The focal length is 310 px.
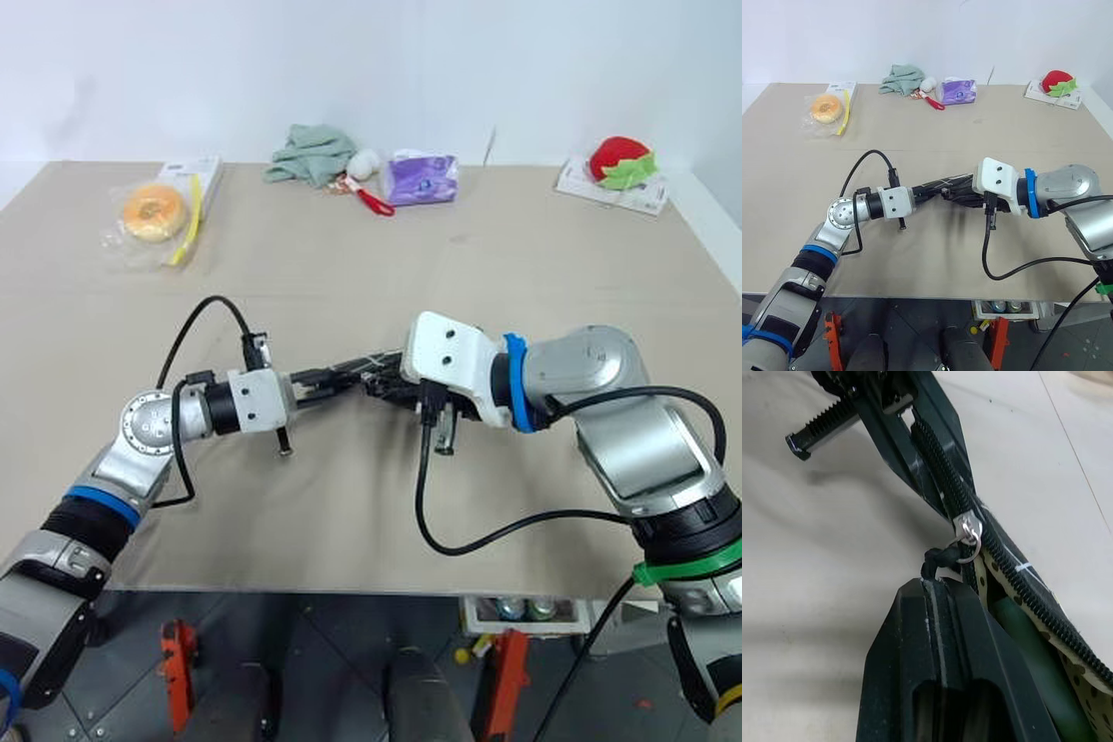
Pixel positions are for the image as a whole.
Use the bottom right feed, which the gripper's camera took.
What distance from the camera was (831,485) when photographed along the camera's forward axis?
7.33 inches

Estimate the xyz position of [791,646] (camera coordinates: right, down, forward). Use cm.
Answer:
(-6.5, 4.3, 14.1)

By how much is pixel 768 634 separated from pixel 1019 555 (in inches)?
4.61

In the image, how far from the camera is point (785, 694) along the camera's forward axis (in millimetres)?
132

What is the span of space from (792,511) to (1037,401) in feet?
0.978

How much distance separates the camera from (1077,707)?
0.341ft

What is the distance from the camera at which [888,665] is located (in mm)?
61

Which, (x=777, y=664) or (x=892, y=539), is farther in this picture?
(x=892, y=539)

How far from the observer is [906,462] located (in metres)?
0.136

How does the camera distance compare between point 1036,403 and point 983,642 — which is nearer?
point 983,642

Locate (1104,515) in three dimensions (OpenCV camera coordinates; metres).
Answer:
(0.166, -0.038, 0.299)

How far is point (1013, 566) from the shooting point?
106 mm

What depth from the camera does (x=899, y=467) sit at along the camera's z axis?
0.142m

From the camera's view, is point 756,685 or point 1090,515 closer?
point 756,685

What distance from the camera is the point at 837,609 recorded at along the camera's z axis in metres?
0.157

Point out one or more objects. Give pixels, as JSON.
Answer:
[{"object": "green highlighter", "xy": [1045, 669]}]

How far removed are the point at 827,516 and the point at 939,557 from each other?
0.298 feet

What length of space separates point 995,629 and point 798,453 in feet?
0.466
